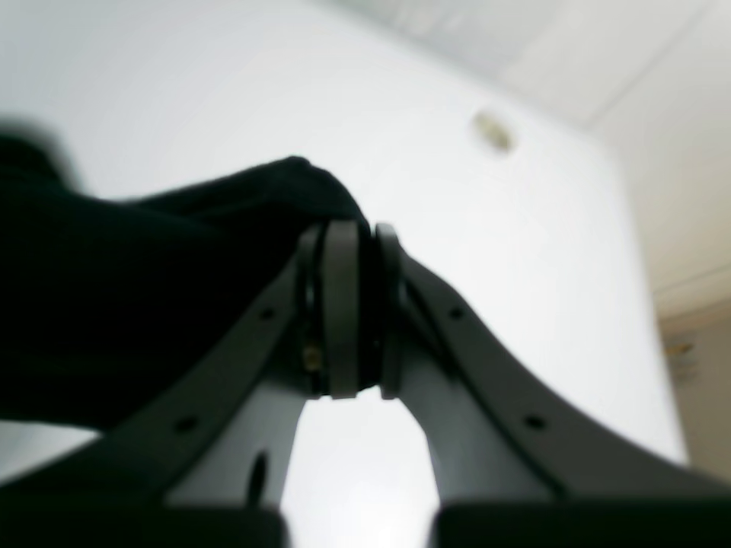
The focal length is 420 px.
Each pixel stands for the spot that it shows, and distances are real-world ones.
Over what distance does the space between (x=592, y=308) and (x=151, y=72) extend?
0.509m

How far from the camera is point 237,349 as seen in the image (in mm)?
74

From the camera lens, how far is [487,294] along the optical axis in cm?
41.7

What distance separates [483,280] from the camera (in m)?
0.422

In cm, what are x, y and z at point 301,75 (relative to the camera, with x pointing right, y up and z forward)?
(-6.7, 21.0, 44.1)

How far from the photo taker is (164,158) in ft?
1.095

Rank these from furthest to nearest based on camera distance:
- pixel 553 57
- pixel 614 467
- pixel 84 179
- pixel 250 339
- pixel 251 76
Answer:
pixel 553 57
pixel 251 76
pixel 84 179
pixel 250 339
pixel 614 467

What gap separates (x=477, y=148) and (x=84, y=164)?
0.408 metres

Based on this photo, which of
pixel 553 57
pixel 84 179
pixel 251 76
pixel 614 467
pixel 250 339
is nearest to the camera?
pixel 614 467

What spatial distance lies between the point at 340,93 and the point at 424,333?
0.428 meters

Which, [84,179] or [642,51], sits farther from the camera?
[642,51]

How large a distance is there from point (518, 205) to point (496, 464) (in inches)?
18.96

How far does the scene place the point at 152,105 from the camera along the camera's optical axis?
350mm

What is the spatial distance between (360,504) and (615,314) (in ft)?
1.234

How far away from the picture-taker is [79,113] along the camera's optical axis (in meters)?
0.319

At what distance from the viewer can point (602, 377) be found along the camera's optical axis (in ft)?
1.437

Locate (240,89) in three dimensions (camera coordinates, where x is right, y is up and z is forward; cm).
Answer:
(-12.0, 17.7, 39.9)

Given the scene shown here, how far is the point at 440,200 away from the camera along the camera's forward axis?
44.4cm

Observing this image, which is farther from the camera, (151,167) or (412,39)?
(412,39)

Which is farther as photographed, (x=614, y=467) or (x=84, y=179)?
(x=84, y=179)

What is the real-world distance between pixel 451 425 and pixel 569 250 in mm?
490

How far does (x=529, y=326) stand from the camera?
1.388ft

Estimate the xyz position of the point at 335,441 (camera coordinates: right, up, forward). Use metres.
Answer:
(-0.022, -0.120, 0.299)
